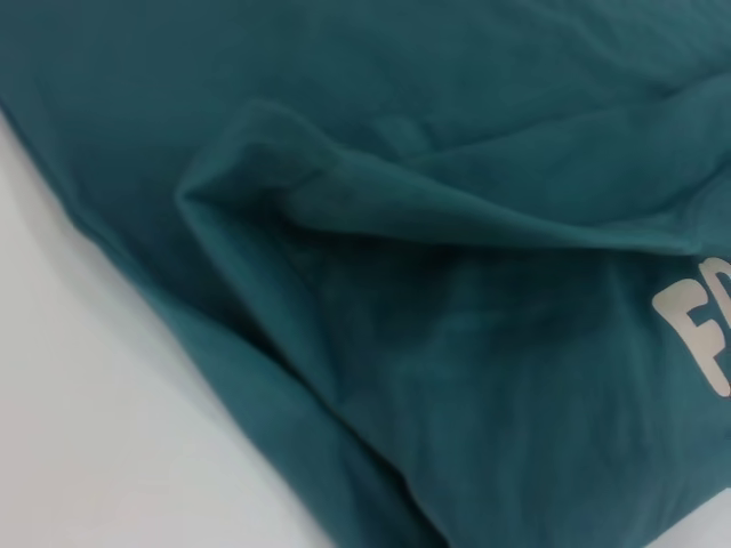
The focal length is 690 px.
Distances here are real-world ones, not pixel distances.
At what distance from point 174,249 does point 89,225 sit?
0.029 m

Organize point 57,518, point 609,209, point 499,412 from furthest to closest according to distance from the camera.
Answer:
point 609,209
point 499,412
point 57,518

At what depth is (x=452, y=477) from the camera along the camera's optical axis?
232 millimetres

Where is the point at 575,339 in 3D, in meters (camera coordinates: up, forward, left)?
(-0.024, 0.275, -0.085)

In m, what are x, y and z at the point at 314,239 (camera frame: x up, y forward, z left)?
(0.014, 0.259, 0.016)

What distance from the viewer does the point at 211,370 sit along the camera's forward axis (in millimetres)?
227

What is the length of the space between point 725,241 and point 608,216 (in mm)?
54

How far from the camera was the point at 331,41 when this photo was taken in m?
0.322

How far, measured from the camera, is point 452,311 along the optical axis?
10.42 inches

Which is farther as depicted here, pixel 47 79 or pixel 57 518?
pixel 47 79

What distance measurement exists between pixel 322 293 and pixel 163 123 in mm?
93

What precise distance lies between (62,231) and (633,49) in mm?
301

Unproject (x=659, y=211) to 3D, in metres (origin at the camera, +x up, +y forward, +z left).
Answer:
(0.030, 0.323, -0.139)

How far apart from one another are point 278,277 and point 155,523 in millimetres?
87

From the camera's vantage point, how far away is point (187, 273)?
0.242 meters

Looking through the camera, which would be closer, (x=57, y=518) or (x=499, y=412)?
(x=57, y=518)

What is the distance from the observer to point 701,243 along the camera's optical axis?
1.012 feet

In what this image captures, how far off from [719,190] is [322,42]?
199mm

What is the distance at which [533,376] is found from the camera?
10.27 inches

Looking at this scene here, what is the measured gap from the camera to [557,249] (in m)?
0.296

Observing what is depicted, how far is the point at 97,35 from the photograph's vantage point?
0.284 m

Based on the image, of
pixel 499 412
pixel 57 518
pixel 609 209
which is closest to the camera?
pixel 57 518

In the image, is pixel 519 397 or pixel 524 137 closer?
pixel 519 397
